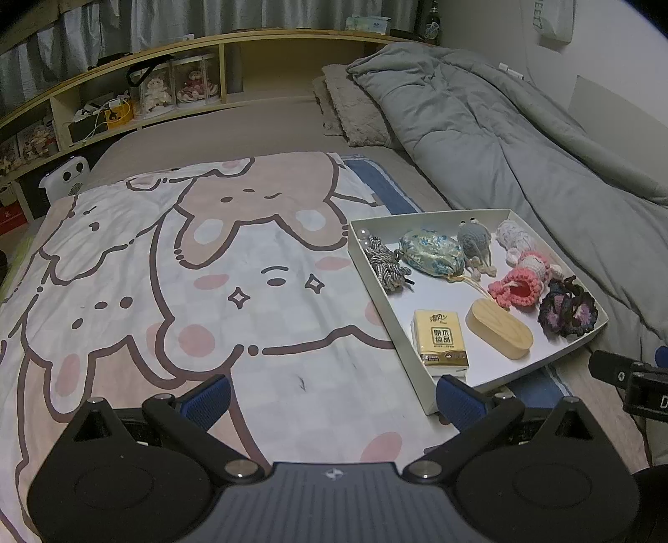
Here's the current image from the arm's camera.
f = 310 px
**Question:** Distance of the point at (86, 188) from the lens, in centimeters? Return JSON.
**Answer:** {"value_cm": 58}

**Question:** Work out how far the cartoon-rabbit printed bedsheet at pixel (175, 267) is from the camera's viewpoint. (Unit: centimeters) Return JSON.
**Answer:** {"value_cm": 40}

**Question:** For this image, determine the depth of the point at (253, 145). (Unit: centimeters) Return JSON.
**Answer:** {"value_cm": 74}

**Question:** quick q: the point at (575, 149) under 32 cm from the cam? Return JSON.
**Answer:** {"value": false}

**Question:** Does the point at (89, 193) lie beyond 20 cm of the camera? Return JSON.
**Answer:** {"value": true}

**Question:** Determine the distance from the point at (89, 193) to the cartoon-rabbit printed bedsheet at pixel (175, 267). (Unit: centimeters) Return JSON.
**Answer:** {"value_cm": 42}

